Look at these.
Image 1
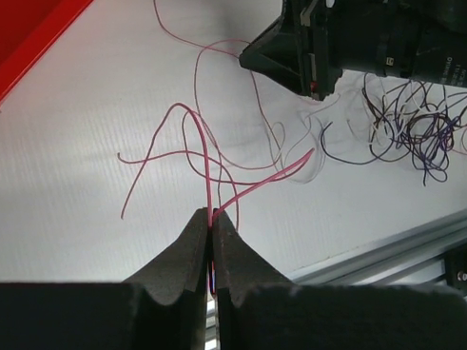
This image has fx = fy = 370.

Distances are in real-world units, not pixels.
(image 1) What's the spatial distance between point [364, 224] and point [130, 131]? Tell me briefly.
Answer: 11.9 inches
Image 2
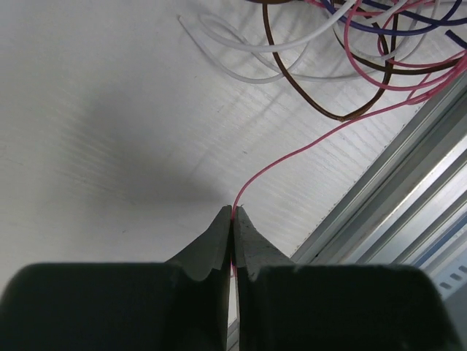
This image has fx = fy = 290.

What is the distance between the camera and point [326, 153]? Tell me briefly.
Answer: 6.2 inches or so.
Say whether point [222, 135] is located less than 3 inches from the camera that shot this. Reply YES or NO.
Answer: NO.
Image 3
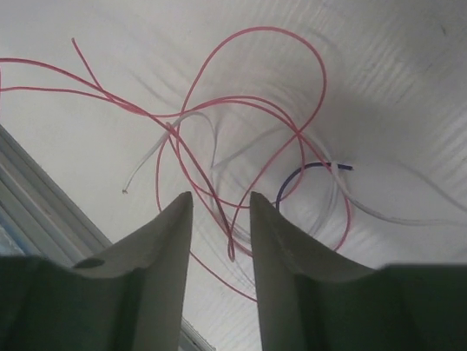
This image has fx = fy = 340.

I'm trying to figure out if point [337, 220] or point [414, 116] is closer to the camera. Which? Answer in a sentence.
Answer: Point [414, 116] is the nearer one.
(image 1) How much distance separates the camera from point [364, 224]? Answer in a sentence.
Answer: It's roughly 18.4 inches from the lens.
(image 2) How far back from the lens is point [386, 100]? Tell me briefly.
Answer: Close to 5.9 inches.
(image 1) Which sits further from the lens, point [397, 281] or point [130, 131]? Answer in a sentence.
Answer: My answer is point [397, 281].
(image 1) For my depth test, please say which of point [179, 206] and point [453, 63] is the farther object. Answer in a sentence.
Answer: Point [179, 206] is further away.
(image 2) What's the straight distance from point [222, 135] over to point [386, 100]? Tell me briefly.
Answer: About 3.5 inches, straight-line.
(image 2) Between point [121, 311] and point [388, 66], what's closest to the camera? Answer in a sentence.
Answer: Pretty sure it's point [121, 311].
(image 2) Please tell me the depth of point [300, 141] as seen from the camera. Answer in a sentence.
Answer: I'd estimate 5.9 inches.
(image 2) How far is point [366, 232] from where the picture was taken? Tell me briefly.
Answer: Depth: 7.8 inches.
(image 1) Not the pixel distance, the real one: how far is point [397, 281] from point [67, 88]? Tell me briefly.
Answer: 17.9 inches or so.
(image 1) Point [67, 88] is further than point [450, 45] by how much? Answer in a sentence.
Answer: My estimate is 2.8 inches.
